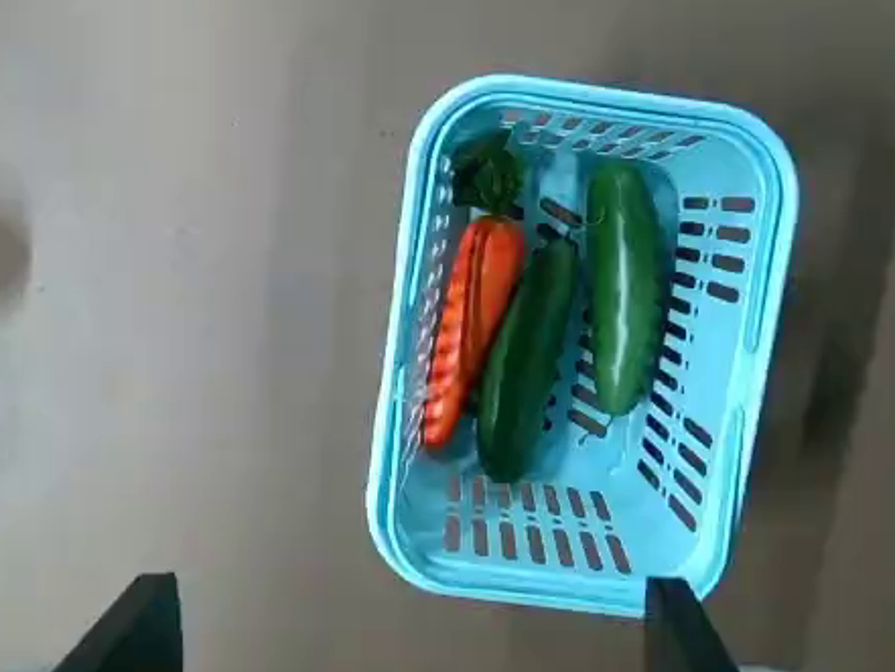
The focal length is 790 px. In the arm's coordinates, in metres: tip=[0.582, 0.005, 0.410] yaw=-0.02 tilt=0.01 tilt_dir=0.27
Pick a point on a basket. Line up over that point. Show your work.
Basket: pixel (591, 336)
Going straight down, the gripper lands at: (447, 326)
Offset right in the picture: about 0.099 m
Offset up in the picture: about -0.010 m
Picture right, in the arm's axes = (cos(yaw), sin(yaw)) = (cos(-0.02), sin(-0.02)) = (1.000, -0.020)
Picture up, in the arm's axes = (-sin(yaw), cos(yaw)) = (0.020, 1.000)
Move = offset right * picture right + offset up * picture up = 0.099 * (1.000, -0.020) + (-0.010) * (0.020, 1.000) = (0.099, -0.012) m
Goal = tip + move = (0.582, 0.005) + (0.099, -0.012) = (0.681, -0.007) m
Length of the move = sqrt(0.099^2 + (-0.012)^2) = 0.100 m
Lined up to begin with (within 0.02 m)? 0.100 >= 0.02, so no
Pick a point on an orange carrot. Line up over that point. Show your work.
Orange carrot: pixel (471, 323)
Going straight down, the gripper lands at: (447, 326)
Offset right in the picture: about 0.017 m
Offset up in the picture: about 0.002 m
Picture right, in the arm's axes = (cos(yaw), sin(yaw)) = (cos(-0.02), sin(-0.02)) = (1.000, -0.020)
Picture up, in the arm's axes = (-sin(yaw), cos(yaw)) = (0.020, 1.000)
Move = offset right * picture right + offset up * picture up = 0.017 * (1.000, -0.020) + 0.002 * (0.020, 1.000) = (0.017, 0.002) m
Goal = tip + move = (0.582, 0.005) + (0.017, 0.002) = (0.599, 0.007) m
Length of the move = sqrt(0.017^2 + 0.002^2) = 0.017 m
Lined up to begin with (within 0.02 m)? 0.017 < 0.02, so yes
